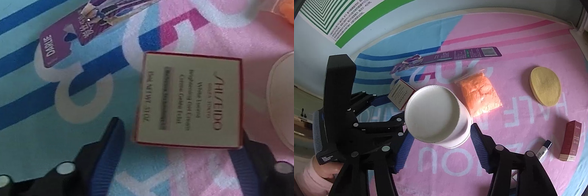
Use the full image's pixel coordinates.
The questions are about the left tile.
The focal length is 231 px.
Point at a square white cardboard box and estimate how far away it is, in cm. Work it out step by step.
Pixel: (191, 105)
Edges: (140, 96), (242, 105)
Span in pixels = √((242 − 140)² + (105 − 96)²) = 102 px
Physical span ≈ 4.2 cm
Distance = focal length × physical span / span in pixels = 231 × 4.2 / 102 = 9.5 cm
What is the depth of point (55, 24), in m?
0.139
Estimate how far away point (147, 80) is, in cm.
9.5
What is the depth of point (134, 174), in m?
0.119
